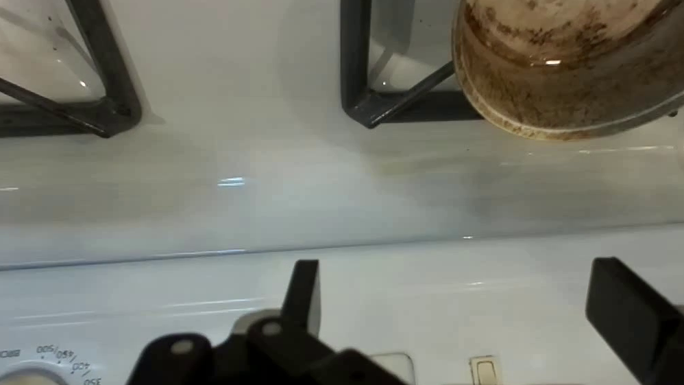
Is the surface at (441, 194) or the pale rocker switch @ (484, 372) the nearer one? The pale rocker switch @ (484, 372)
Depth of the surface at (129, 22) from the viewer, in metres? 0.313 m
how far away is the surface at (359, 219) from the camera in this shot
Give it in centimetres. 40.0 cm
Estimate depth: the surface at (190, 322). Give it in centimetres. 29.1 cm
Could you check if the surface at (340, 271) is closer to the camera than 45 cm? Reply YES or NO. YES
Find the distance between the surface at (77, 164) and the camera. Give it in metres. 0.389 m
